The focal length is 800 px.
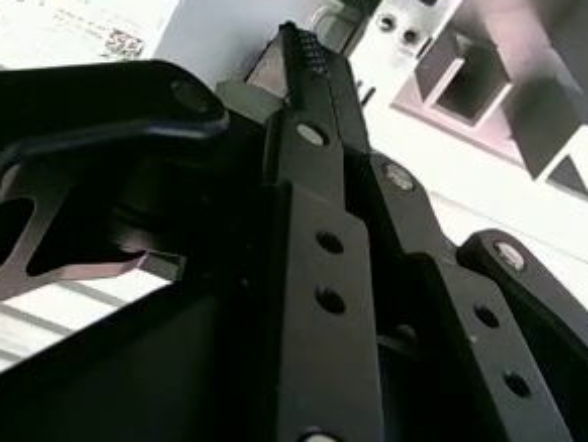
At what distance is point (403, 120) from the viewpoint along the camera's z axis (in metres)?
0.417

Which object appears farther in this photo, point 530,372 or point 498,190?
point 498,190

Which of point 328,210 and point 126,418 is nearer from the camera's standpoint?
point 126,418

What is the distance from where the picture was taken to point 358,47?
204 mm

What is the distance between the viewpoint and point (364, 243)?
10.3 centimetres

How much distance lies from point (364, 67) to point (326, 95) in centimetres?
6.8

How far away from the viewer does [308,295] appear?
0.285ft

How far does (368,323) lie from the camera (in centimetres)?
8.8

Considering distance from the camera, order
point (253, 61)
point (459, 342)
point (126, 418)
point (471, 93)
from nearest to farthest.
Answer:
point (126, 418)
point (459, 342)
point (253, 61)
point (471, 93)

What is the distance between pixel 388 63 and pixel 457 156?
0.765 feet

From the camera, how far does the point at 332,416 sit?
73mm

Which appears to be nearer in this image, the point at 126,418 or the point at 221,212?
the point at 126,418

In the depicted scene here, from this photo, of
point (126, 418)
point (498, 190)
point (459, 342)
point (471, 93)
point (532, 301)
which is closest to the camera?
point (126, 418)

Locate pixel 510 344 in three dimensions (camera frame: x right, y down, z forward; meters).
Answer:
(0.025, 0.014, 0.098)

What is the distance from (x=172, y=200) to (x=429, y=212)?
0.131 feet

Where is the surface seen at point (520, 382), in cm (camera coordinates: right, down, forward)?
(2.5, 1.8, 9.3)

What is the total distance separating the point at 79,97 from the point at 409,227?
5.0cm

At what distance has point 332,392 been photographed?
0.249ft

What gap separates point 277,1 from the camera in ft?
0.687

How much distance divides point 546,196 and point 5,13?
0.326m

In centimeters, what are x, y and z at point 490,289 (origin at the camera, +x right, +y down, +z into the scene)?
(2.6, 0.9, 10.8)

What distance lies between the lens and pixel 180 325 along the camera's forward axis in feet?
0.281
